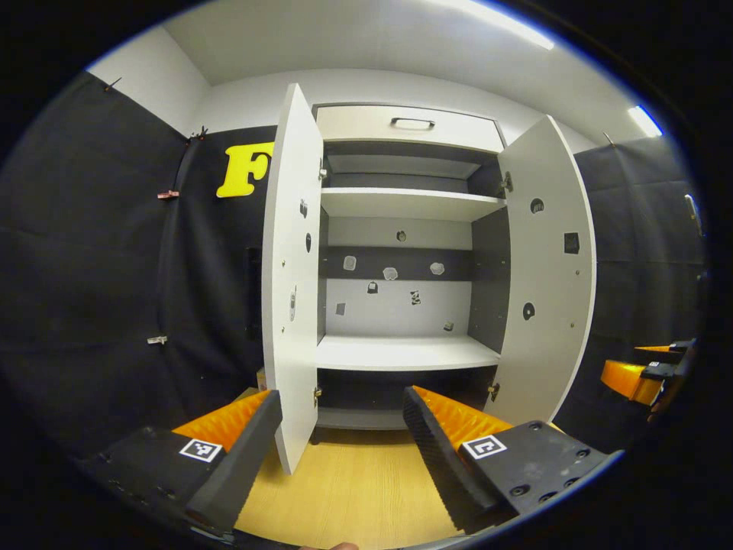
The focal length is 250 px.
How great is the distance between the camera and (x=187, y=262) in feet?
2.45

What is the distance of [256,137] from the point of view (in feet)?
2.54

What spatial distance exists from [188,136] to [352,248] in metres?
1.06

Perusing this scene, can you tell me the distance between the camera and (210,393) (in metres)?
0.76

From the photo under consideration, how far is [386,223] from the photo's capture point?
715 millimetres

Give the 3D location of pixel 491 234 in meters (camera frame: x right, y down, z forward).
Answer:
(0.323, -0.116, 0.565)

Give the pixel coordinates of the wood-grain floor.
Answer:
(348, 489)

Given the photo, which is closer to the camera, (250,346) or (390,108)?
(390,108)

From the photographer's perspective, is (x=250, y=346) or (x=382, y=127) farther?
(x=250, y=346)

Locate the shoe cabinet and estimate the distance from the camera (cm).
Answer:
(398, 229), 71.3 cm

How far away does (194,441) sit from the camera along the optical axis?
0.216ft

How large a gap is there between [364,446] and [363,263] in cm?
57.3

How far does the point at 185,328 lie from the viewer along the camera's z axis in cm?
74.3

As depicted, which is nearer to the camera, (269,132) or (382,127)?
(382,127)

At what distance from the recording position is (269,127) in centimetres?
78.0

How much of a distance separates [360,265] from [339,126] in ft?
1.43

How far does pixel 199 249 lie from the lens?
2.461 ft

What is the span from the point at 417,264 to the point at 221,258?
0.67 metres

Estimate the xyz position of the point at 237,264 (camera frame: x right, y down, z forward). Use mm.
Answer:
(-445, -42, 764)

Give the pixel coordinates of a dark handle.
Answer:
[412,122]
